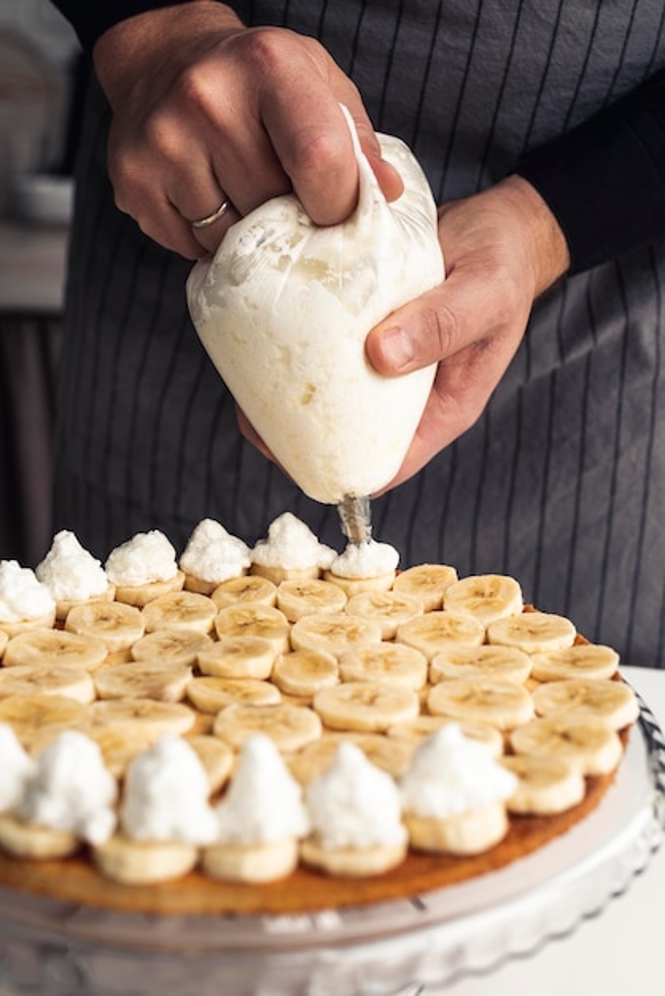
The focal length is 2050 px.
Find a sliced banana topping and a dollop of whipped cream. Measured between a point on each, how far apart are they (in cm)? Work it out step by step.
Sliced banana topping: at (570, 742), depth ≈ 62.7 cm
Dollop of whipped cream: at (454, 777), depth ≈ 57.9 cm
Gap in the image plane ≈ 3.9 cm
Depth gap = 62.7 - 57.9 = 4.8 cm
Distance = √(gap in the image plane² + depth gap²) = √(3.9² + 4.8²) = 6.2 cm
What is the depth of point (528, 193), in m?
0.867
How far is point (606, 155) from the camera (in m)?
0.874
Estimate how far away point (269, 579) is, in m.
0.781
